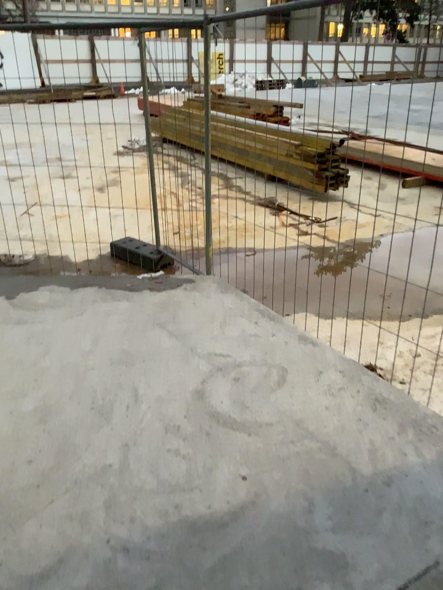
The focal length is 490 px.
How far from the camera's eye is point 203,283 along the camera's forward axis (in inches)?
143

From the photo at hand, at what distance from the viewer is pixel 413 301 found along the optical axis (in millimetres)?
3555

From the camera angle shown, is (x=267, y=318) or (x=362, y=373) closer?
(x=362, y=373)

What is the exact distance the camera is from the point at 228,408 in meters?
2.23

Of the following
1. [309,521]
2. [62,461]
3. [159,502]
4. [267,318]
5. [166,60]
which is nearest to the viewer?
[309,521]

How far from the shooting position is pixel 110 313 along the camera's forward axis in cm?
324

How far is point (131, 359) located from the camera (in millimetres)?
2672

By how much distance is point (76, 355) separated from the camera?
274cm

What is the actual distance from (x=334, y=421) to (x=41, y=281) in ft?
8.68

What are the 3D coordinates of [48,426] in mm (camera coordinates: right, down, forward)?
(-763, 611, 2168)

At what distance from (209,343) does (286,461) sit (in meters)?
1.03

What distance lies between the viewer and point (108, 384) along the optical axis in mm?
2451

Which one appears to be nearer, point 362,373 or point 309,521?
point 309,521

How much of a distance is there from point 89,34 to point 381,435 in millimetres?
2924

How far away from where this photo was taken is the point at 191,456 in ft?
6.39

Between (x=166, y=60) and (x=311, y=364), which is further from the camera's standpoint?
(x=166, y=60)

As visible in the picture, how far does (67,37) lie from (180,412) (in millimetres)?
2493

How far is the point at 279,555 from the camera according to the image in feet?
4.97

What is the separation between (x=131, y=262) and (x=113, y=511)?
7.82 ft

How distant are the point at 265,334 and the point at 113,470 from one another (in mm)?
1275

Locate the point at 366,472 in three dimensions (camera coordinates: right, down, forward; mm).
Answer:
(544, 685, 1820)

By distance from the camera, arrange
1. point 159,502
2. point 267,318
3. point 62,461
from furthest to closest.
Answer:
point 267,318, point 62,461, point 159,502

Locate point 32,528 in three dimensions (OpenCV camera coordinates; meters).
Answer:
(-0.64, 0.82, 1.67)
